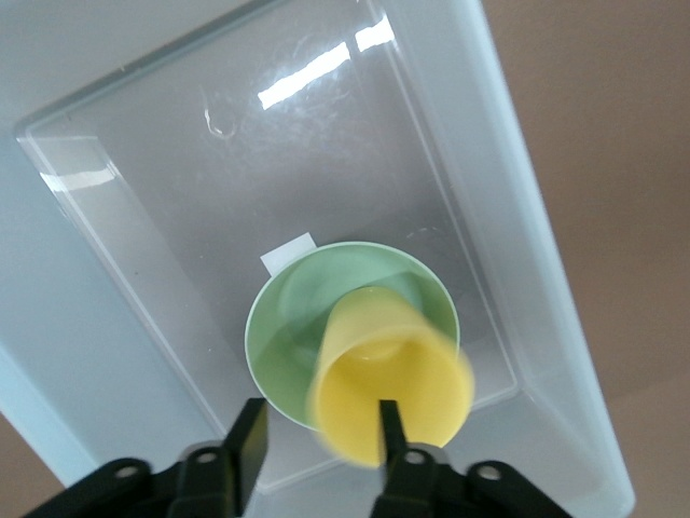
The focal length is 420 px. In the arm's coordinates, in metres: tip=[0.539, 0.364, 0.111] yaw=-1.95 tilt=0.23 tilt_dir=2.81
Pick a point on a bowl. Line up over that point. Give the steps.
Bowl: at (283, 325)
Spot straight below the gripper: (325, 372)
Offset right in the picture ≈ -0.032 m
Offset up in the picture ≈ -0.015 m (measured parallel to the ground, though from here the point appears above the landing spot)
Picture right, in the arm's axes = (cos(yaw), sin(yaw)) = (cos(-1.95), sin(-1.95)) = (-0.370, -0.929)
Picture up, in the arm's axes = (-sin(yaw), cos(yaw)) = (0.929, -0.370)
Move = offset right × picture right + offset up × picture up = -0.032 × (-0.370, -0.929) + (-0.015) × (0.929, -0.370) = (-0.002, 0.035) m
New position = tip + move = (0.539, 0.364) + (-0.002, 0.035) = (0.537, 0.399) m
Distance to move = √((-0.002)² + 0.035²) = 0.035 m
Lined up already (within 0.02 m)? 0.035 ≥ 0.02, so no
